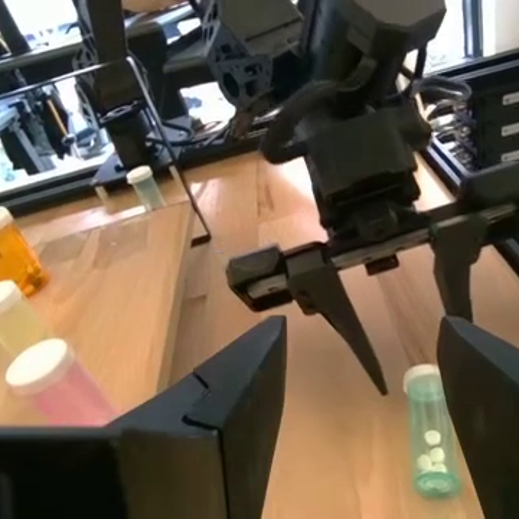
- Fingertips: closer than 10 inches to the pink bottle at (48, 379)? True or false?
= true
- Fingertips: closer than 11 inches to the greenish medicine bottle at (436, 463)? True or false?
= true
